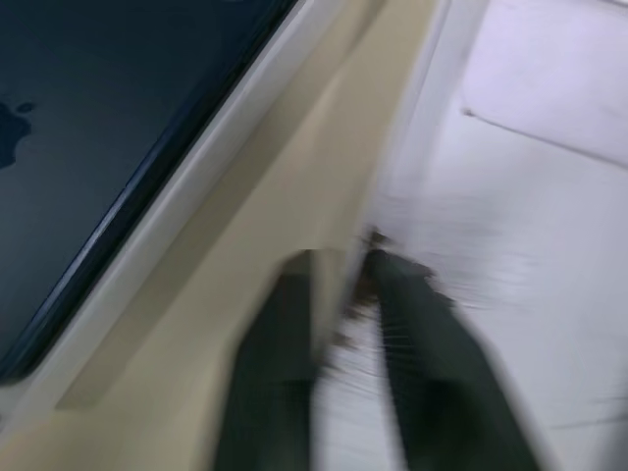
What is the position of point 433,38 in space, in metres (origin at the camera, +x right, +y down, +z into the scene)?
(0.038, -0.060, 0.118)

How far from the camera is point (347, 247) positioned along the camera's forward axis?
0.369 ft

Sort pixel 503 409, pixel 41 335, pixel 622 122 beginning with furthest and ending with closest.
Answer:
pixel 622 122
pixel 41 335
pixel 503 409

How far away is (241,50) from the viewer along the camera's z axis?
0.10m

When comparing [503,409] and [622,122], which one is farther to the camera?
[622,122]

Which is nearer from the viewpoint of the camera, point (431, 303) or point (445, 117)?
point (431, 303)

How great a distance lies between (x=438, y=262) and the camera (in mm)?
115

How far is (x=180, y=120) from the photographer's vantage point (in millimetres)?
96

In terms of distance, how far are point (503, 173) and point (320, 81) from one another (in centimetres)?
6.3

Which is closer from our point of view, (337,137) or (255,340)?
(255,340)

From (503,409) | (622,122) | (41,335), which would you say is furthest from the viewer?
(622,122)

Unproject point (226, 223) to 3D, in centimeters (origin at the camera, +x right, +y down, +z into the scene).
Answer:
(-2.4, -0.4, 11.4)

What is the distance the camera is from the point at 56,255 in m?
0.09

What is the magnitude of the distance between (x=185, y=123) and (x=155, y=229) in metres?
0.03

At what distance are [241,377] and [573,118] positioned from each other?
0.417ft

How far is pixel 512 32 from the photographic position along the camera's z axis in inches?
4.85

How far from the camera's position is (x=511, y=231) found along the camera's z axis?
0.386ft

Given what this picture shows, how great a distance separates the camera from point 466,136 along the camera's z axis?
0.388 ft

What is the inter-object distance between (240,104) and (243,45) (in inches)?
0.59

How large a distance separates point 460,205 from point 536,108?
0.04 metres

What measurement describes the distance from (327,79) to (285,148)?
2.5 cm

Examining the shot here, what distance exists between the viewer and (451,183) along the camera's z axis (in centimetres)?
11.8

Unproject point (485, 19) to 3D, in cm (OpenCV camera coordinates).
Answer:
(5.6, -6.9, 12.3)
